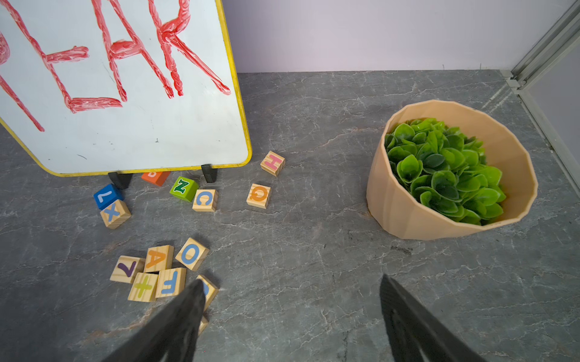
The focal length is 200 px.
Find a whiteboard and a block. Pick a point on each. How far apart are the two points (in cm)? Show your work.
Whiteboard: pixel (99, 111), depth ≈ 27.5 cm
Block: pixel (130, 265), depth ≈ 27.3 cm
Difference across the image ≈ 20.0 cm
Depth difference = 27.5 - 27.3 = 0.2 cm
Total distance = sqrt(difference across the image^2 + depth difference^2) = sqrt(20.0^2 + 0.2^2) = 20.0 cm
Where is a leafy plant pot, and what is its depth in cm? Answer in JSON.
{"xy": [407, 219], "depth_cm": 20.8}
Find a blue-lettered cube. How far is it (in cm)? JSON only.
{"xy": [107, 195], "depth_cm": 32.1}
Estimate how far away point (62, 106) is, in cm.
27.2
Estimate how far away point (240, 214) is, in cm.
31.1
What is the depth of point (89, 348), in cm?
24.6
